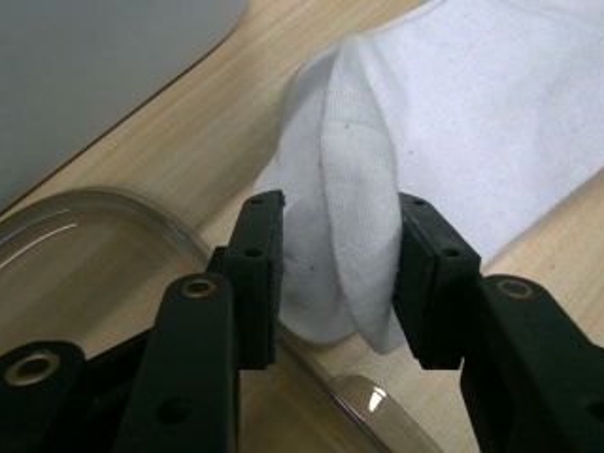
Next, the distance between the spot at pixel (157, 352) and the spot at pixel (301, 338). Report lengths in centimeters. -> 6.7cm.
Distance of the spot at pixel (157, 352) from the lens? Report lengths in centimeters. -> 5.7cm.
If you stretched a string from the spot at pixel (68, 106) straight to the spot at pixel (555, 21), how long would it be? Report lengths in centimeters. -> 15.9cm.
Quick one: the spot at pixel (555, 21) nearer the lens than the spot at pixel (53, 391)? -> No.
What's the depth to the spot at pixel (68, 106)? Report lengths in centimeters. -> 10.2cm.
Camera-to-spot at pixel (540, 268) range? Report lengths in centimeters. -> 13.4cm.
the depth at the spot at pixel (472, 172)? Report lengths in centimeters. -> 12.4cm.
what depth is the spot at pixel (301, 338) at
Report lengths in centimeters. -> 11.9cm.
